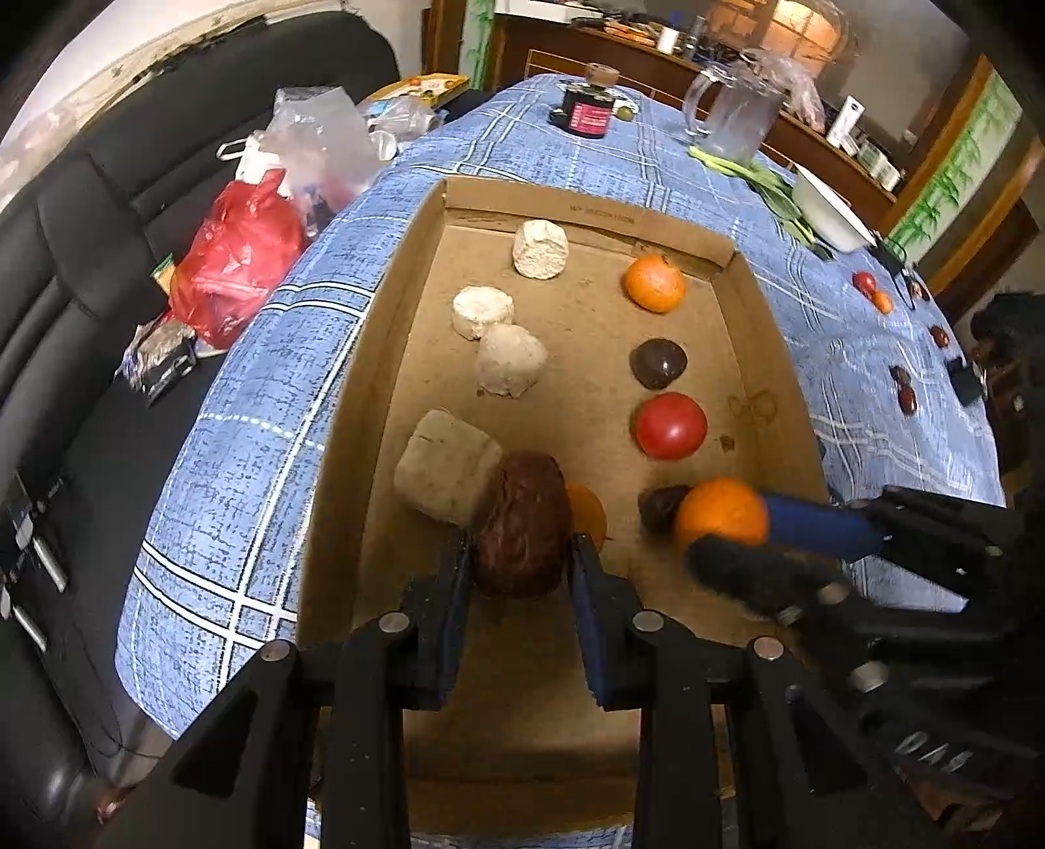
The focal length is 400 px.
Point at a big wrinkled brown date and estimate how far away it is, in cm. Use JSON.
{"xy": [520, 526], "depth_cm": 10.7}
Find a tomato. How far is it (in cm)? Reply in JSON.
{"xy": [669, 428], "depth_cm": 15.7}
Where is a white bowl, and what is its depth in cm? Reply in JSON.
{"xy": [821, 204], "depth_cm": 31.5}
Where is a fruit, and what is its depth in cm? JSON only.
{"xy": [654, 284], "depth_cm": 20.5}
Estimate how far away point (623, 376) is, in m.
0.195
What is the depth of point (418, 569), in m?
0.138
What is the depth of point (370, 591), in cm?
13.1
